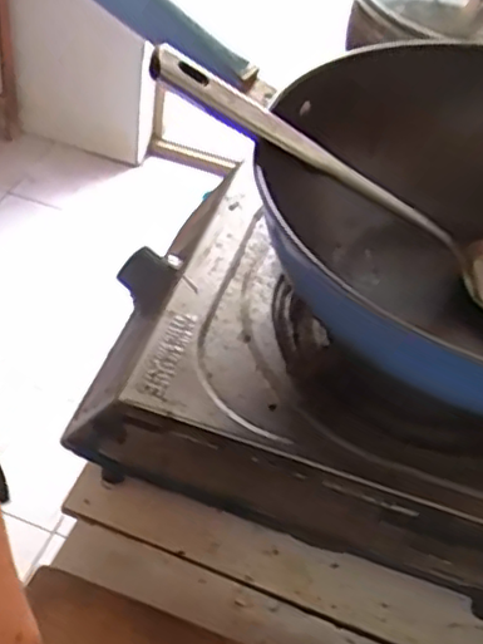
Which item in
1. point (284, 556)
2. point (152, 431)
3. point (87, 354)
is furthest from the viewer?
point (87, 354)

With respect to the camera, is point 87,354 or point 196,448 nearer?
point 196,448

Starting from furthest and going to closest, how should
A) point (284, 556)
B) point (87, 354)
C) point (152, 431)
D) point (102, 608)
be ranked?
point (87, 354) → point (284, 556) → point (152, 431) → point (102, 608)

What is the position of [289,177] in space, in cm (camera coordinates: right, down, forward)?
(2.6, -8.1, 45.0)

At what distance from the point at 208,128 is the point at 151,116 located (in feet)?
0.79

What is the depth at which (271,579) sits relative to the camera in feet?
1.61

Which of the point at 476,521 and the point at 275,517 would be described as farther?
the point at 275,517

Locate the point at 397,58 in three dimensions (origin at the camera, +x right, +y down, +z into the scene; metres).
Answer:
(0.100, -0.170, 0.537)

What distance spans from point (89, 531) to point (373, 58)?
0.38 m

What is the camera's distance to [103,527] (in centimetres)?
49.5

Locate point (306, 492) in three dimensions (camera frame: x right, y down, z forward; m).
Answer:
(0.040, 0.106, 0.448)

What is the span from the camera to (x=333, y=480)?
0.44 meters

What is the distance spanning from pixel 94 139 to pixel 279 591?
2.07 metres

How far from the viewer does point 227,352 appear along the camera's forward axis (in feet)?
1.60

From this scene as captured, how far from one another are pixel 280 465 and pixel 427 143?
0.863ft

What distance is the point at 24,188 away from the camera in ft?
7.08

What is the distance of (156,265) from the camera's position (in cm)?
57.0

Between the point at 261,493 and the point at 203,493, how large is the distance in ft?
0.16

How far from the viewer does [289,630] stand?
1.520 ft

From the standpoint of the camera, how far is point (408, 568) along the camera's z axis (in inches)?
18.89

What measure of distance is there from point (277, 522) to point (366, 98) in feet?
0.99

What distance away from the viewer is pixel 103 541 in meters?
0.49

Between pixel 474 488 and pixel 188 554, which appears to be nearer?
pixel 474 488
